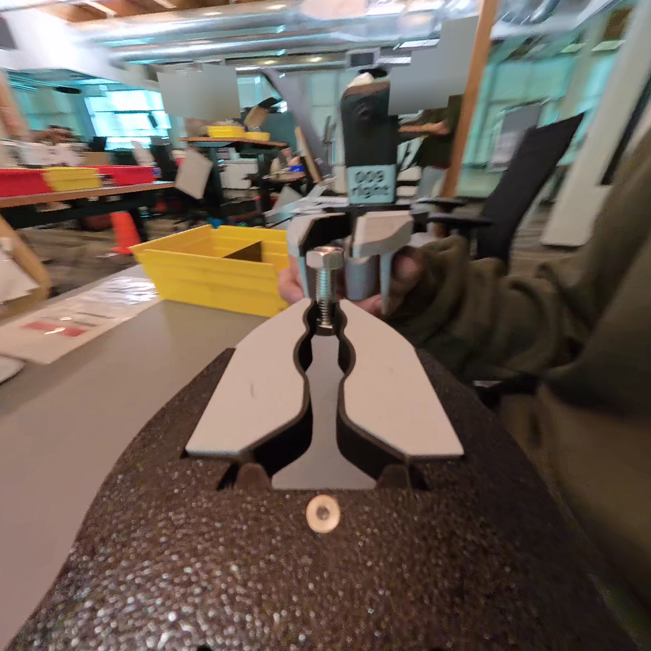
Question: I want the one farther from the camera, the ribbed yellow plastic bin seen at 214,272 or point 56,443.
Answer: ribbed yellow plastic bin seen at 214,272

Question: From the camera, how far is the smooth grey table seen at 86,387, in metres? Round it.
Answer: 0.3

Question: Please identify which of point 613,77 and the steel bolt seen at 324,285 is nearest the camera.
Answer: steel bolt seen at 324,285

